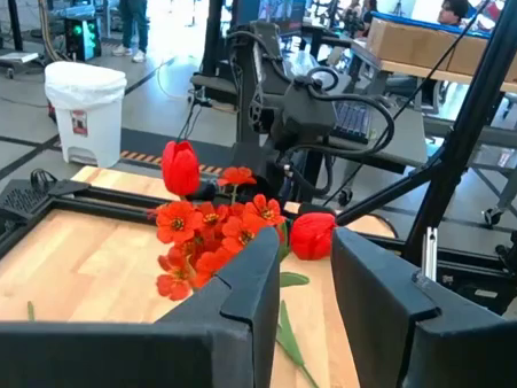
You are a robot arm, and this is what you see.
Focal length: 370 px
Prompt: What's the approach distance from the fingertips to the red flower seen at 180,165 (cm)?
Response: About 19.9 cm.

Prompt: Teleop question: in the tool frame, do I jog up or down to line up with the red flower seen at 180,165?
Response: Down.

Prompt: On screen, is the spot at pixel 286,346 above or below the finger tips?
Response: Below.

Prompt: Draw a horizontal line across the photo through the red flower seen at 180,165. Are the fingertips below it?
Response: Yes.

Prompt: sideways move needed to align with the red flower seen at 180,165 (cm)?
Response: 8.4 cm to the left.

